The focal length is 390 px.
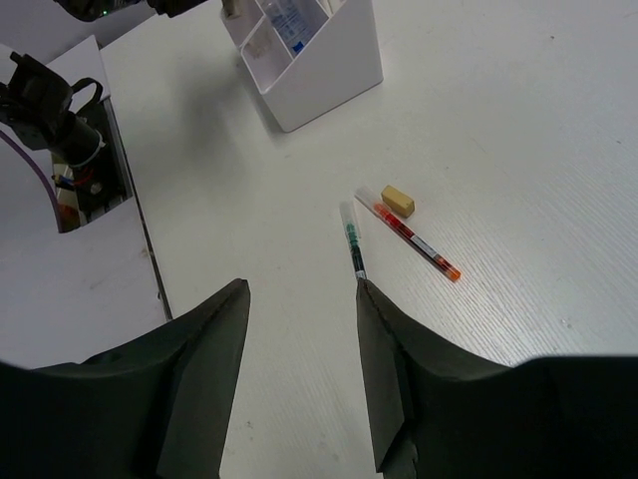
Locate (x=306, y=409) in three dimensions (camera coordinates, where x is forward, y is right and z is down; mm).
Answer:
(357, -12, 151)

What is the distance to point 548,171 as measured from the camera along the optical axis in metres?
0.379

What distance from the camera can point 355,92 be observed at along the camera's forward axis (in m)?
0.479

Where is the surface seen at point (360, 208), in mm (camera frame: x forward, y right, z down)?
(423, 44, -40)

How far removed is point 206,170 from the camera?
20.10 inches

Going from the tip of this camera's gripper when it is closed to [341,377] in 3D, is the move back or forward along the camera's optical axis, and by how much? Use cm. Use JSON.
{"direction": "forward", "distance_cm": 21.0}

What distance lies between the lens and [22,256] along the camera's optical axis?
1.793 feet

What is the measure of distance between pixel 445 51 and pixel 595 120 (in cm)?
18.8

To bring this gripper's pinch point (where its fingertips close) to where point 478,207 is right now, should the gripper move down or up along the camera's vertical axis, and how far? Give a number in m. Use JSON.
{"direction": "up", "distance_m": 0.055}

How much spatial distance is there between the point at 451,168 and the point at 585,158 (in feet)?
0.409

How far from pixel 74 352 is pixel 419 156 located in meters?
0.458

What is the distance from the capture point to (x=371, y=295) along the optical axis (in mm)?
125

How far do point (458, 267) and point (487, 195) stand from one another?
8.3cm

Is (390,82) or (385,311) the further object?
(390,82)

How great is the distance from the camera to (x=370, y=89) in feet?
1.590

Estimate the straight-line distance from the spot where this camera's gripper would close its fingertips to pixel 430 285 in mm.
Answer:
247

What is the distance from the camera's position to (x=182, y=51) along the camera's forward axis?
2.068 ft

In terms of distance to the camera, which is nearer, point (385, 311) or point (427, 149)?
point (385, 311)

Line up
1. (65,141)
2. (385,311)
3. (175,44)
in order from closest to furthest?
1. (385,311)
2. (65,141)
3. (175,44)

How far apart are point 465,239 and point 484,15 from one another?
0.997ft

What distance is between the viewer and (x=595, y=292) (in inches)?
12.87

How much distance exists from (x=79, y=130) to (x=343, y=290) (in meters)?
0.428

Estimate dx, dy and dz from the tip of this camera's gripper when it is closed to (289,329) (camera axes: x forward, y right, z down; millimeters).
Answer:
(242, -24, 68)

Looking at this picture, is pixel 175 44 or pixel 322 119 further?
pixel 175 44

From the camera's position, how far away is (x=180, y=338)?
0.291 feet

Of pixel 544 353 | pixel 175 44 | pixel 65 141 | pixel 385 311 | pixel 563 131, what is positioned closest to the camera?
pixel 385 311

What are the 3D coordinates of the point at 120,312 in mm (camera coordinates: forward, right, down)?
(458, -236, 80)
